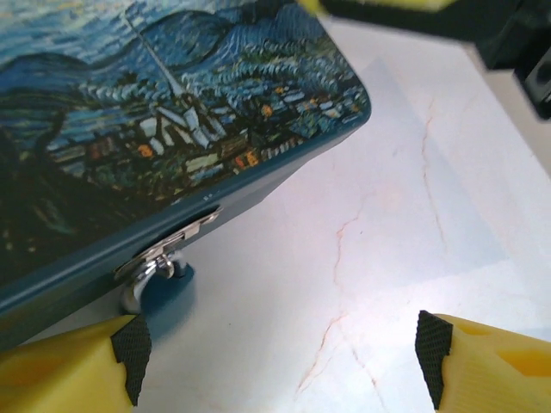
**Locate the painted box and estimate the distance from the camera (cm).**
(172, 112), 7.2 cm

